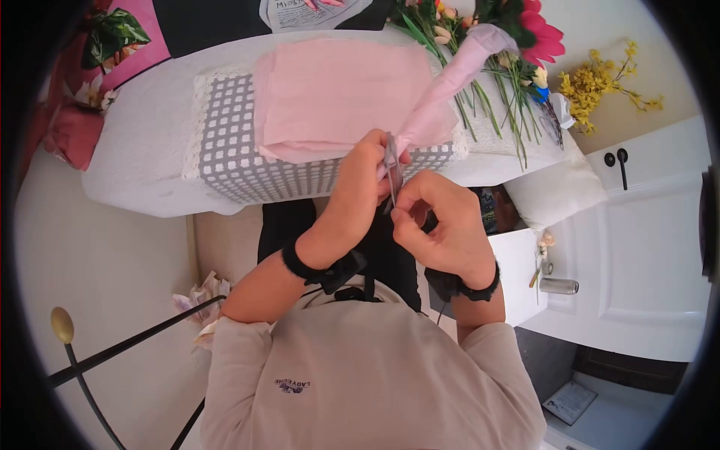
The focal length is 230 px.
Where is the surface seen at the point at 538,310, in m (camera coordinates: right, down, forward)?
(0.817, 0.413, 0.824)

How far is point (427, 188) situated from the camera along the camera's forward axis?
7.87 inches

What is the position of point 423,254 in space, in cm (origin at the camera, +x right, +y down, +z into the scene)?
(5.2, 2.8, 21.1)

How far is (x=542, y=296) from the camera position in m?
0.828

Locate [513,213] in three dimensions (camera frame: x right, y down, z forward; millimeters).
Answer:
(719, -55, 977)

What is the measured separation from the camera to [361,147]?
0.194 meters

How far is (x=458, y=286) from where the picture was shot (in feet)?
0.917

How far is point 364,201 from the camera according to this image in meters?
0.202

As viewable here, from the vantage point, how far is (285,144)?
27.3 cm

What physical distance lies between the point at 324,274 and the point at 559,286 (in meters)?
0.997

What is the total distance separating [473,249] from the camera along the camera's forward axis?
211 millimetres

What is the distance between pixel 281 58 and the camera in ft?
0.881

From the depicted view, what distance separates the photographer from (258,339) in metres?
0.261

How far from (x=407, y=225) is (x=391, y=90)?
0.237m

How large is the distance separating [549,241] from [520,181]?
344 millimetres

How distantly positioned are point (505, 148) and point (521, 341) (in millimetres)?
2236
